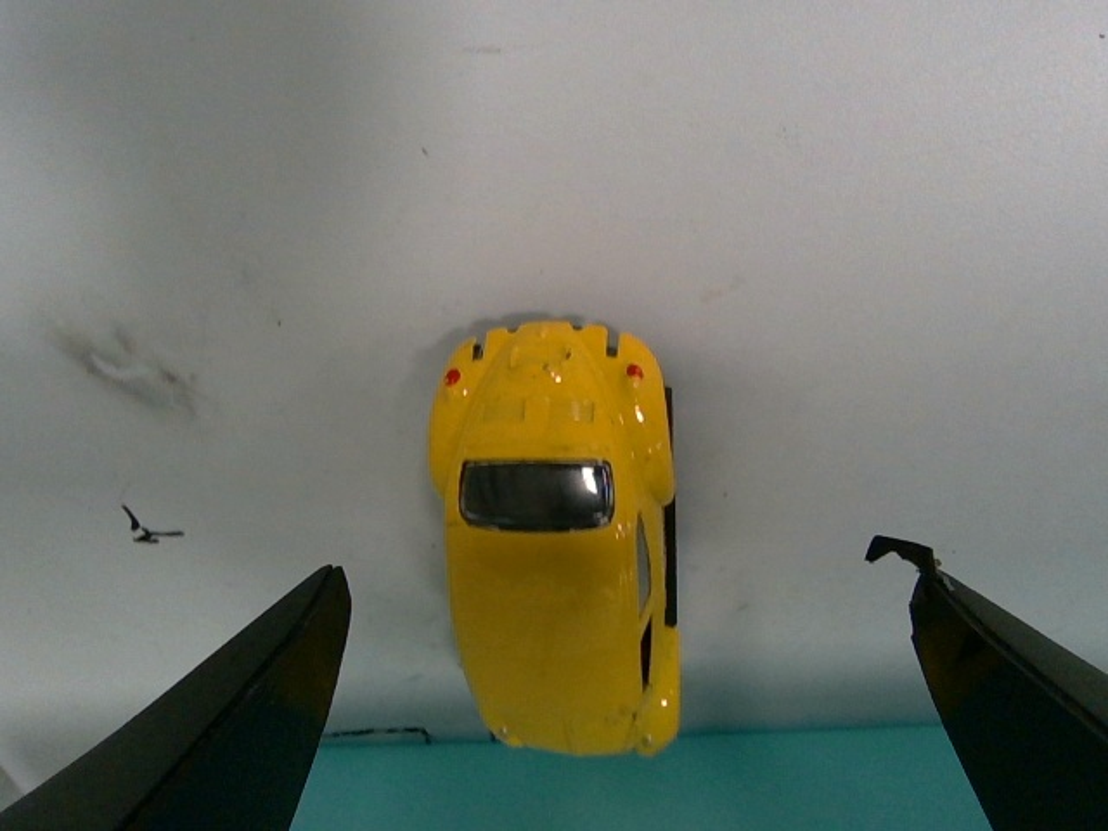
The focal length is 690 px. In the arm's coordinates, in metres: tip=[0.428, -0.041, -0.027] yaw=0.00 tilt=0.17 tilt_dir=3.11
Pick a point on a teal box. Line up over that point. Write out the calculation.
Teal box: at (779, 785)
Spot straight below the gripper: (620, 523)
Error right in the picture ≈ 0.044 m
Error up in the picture ≈ -0.088 m
Picture right, in the arm's axes = (cos(yaw), sin(yaw)) = (cos(0.00), sin(0.00)) = (1.000, 0.000)
Picture up, in the arm's axes = (-sin(yaw), cos(yaw)) = (0.000, 1.000)
Move = error right * picture right + error up * picture up = 0.044 * (1.000, 0.000) + (-0.088) * (0.000, 1.000) = (0.044, -0.088) m
New position = tip + move = (0.428, -0.041) + (0.044, -0.088) = (0.472, -0.129) m
Distance to move = sqrt(0.044^2 + (-0.088)^2) = 0.098 m
Lined up to begin with (within 0.02 m)? 0.098 >= 0.02, so no
